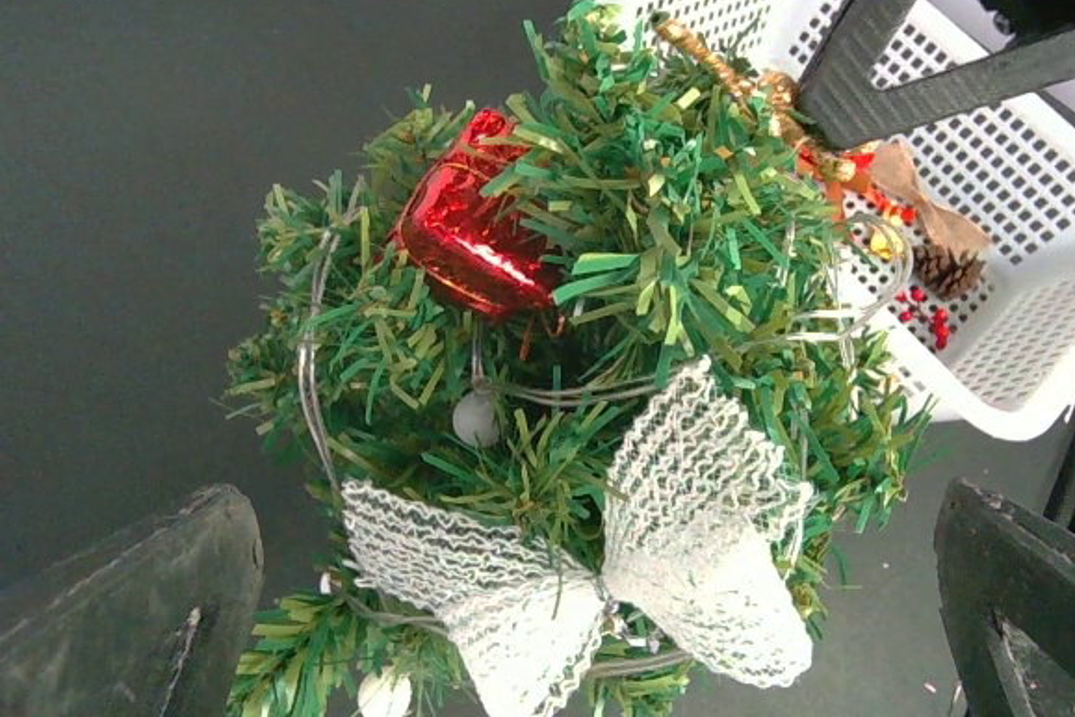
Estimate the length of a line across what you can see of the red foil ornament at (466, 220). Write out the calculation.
Actual span ≈ 4.1 cm
Endpoints: (447, 148), (493, 321)
Span in pixels = √((493 − 447)² + (321 − 148)²) = 179 px
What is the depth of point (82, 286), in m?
0.37
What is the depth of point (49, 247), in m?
0.38
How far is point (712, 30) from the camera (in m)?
0.54
